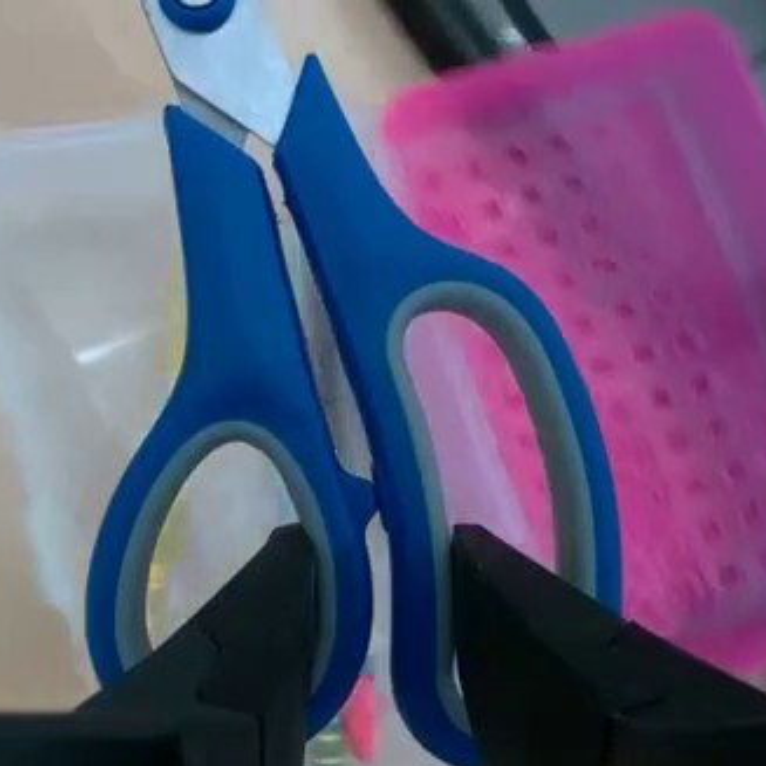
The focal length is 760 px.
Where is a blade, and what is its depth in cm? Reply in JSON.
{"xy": [230, 69], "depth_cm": 10.2}
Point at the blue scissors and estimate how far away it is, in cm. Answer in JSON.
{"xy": [397, 277], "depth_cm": 10.1}
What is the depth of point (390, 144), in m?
0.247
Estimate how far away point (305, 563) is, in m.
0.091
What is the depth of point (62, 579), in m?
0.210
